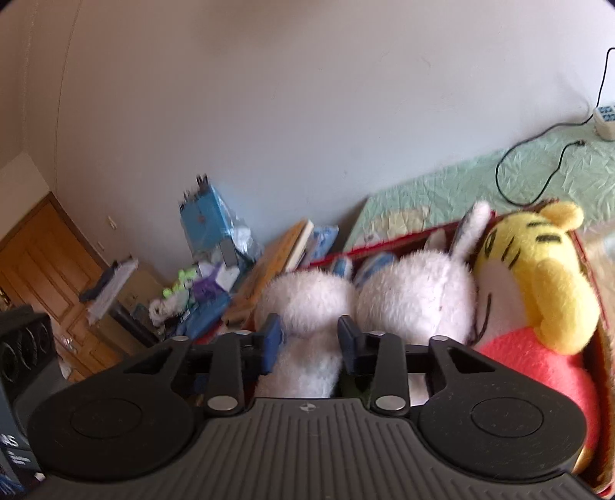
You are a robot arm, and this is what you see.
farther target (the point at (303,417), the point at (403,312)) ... point at (403,312)
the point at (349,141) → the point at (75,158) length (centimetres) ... 151.7
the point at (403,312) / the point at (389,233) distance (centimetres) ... 37.6
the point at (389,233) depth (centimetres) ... 49.6
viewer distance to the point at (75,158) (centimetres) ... 113.7
